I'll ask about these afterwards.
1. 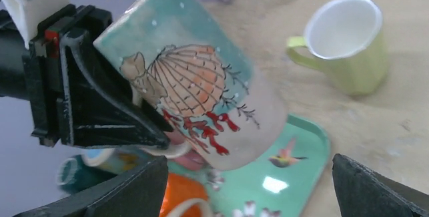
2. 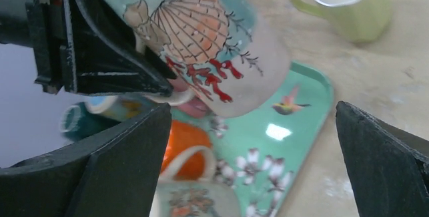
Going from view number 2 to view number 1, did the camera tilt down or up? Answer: Up.
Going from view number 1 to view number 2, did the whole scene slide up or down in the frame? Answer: Up.
